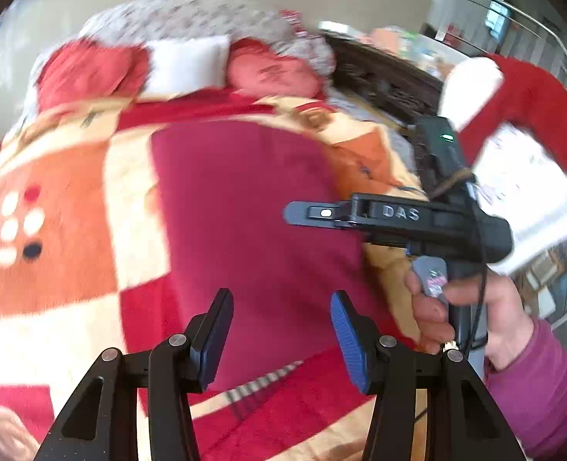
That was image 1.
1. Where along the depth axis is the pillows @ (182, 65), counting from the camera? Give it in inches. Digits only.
21.9
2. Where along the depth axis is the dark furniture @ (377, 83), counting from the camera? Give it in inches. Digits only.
37.8
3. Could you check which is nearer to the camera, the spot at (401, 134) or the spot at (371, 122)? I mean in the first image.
spot at (371, 122)
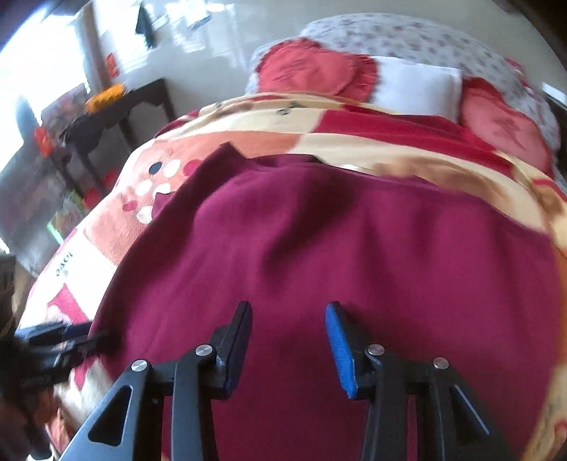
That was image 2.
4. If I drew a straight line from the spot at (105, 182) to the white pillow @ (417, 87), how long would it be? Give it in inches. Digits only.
68.2
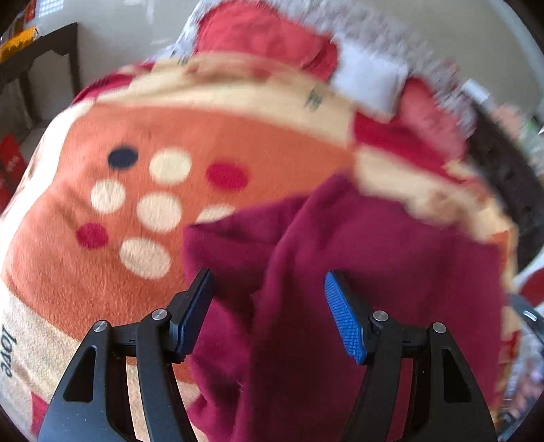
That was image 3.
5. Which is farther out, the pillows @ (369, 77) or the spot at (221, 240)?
pillows @ (369, 77)
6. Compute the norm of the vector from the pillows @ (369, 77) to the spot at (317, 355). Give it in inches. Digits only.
28.1
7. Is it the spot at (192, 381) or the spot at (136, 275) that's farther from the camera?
spot at (136, 275)
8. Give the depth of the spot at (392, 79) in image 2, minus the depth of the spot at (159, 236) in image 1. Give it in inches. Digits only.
10.2
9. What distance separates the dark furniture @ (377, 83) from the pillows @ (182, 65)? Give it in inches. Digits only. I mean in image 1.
35.5
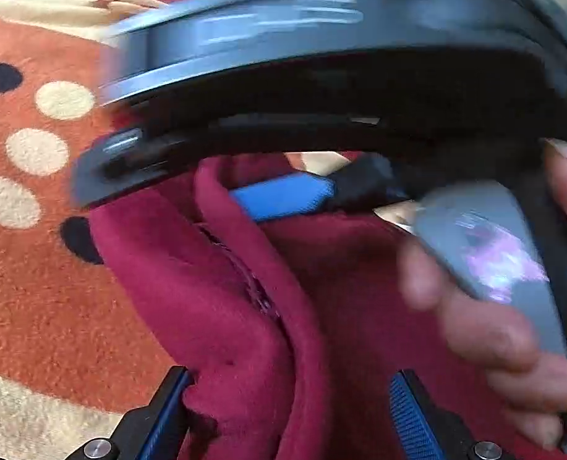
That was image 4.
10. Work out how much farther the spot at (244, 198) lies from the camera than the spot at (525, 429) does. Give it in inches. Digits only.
4.0
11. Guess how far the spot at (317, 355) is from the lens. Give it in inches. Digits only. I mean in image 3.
4.3
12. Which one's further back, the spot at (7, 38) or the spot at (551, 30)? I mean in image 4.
spot at (7, 38)
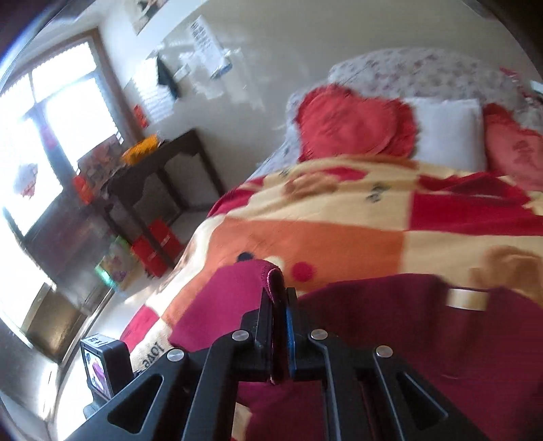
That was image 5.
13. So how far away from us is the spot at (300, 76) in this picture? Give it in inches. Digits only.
33.9
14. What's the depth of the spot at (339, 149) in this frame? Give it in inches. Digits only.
22.9
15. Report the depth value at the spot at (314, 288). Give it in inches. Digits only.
9.7
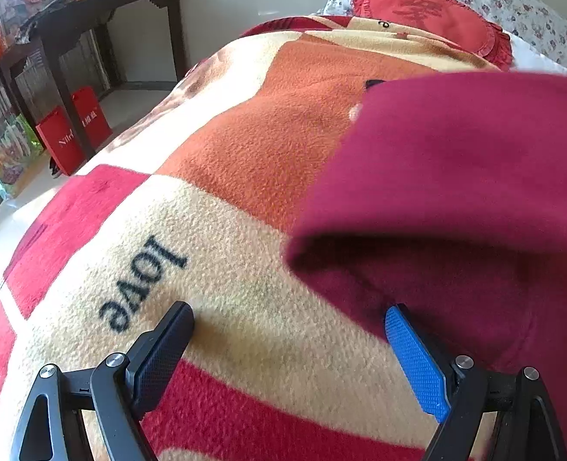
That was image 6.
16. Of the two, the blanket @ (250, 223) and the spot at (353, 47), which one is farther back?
spot at (353, 47)
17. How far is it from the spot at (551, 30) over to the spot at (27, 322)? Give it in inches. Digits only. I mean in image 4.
8.0
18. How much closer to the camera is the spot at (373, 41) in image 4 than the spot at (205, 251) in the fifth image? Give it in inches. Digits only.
13.5
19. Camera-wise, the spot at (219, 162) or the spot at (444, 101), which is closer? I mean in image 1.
spot at (219, 162)
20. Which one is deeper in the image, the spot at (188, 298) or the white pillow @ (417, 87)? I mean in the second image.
white pillow @ (417, 87)
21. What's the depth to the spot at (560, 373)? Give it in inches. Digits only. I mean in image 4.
3.1
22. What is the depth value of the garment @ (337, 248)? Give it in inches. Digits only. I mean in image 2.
5.2
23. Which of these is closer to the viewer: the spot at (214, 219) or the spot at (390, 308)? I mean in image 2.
spot at (390, 308)
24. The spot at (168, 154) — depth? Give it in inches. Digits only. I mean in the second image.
12.9
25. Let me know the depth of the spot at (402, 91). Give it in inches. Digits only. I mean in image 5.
19.2
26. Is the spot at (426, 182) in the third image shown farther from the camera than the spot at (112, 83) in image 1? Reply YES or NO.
NO
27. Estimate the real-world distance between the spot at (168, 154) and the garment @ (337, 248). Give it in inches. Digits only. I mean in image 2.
13.0
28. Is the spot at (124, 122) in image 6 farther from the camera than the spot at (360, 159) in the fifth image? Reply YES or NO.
YES
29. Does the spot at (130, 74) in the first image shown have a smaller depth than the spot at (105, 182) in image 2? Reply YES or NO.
YES
